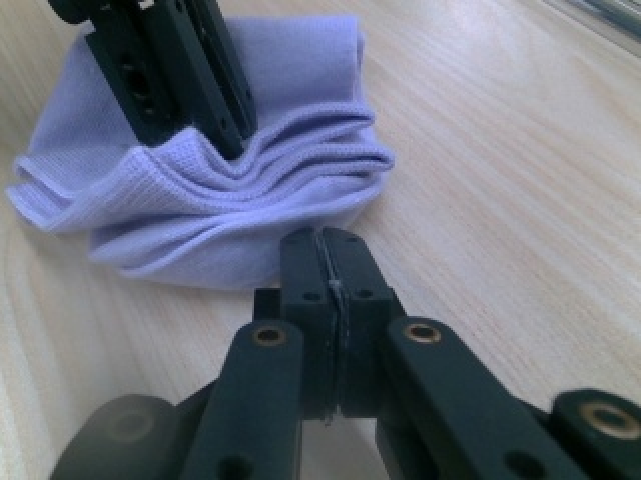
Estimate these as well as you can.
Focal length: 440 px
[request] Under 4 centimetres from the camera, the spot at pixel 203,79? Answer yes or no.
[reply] no
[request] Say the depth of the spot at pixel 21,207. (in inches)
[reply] 3.9 inches.
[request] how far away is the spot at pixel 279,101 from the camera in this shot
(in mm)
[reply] The depth is 114 millimetres.
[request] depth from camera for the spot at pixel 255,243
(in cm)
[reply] Around 9.2 centimetres.
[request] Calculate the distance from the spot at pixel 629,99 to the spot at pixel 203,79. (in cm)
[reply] approx 14.3 centimetres
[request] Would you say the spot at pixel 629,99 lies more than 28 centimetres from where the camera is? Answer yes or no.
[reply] no
